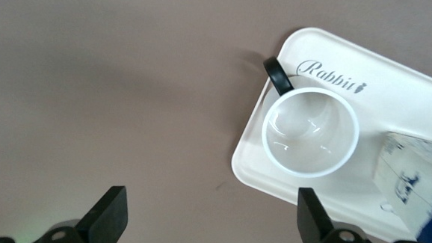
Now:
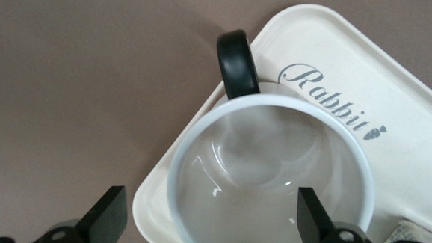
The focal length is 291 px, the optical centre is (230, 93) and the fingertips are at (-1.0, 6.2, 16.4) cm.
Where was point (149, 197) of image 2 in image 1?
[239, 160]
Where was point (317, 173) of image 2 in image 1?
[332, 119]
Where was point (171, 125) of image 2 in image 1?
[242, 116]
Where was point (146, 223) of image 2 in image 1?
[241, 174]
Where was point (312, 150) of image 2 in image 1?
[326, 108]
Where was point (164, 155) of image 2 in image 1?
[243, 133]
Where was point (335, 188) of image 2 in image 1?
[342, 125]
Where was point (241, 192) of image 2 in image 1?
[292, 141]
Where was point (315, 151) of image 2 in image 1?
[328, 107]
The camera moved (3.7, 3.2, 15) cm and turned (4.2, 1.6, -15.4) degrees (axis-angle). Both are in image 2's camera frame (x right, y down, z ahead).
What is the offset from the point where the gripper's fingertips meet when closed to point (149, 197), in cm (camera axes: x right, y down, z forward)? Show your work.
In image 1: (239, 160)
Lens distortion: small
With the camera's turn undone = (239, 160) rotated by (-4.2, -1.6, 15.4) degrees = (210, 182)
Parallax in x = 210 - 149 = 61 px
Pixels from centre = 210 - 230 = -20 px
Depth = (focal length × move right - pixels from centre × move ahead) / parallax = (291 × 3.7 - (-20) × 15) / 61 = (1076.7 - (-300)) / 61 = 1376.7 / 61 = 22.6 cm
Right of the camera ≈ -6.4 cm
Down from the camera ≈ 8.2 cm
Offset = (right, down, depth) - fingertips = (-6.4, 8.2, 22.6) - (-1.0, 6.2, 16.4) = (-5.4, 2.0, 6.2) cm
Between the fingers? no
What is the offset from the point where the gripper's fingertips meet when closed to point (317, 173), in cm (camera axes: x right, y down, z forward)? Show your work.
In image 1: (332, 119)
Lens distortion: small
With the camera's turn undone = (332, 119) rotated by (-4.2, -1.6, 15.4) degrees = (311, 165)
Parallax in y = 165 - 173 = -8 px, too small to triangulate
Estimated depth ≈ 20.1 cm
Right of the camera = (x - centre x) × depth / focal length = (317 - 230) × 20.1 / 291 = 6.0 cm
Down from the camera = (y - centre y) × depth / focal length = (173 - 93) × 20.1 / 291 = 5.5 cm
Offset = (right, down, depth) - fingertips = (6.0, 5.5, 20.1) - (-1.0, 6.2, 16.4) = (7.0, -0.7, 3.7) cm
Between the fingers? no
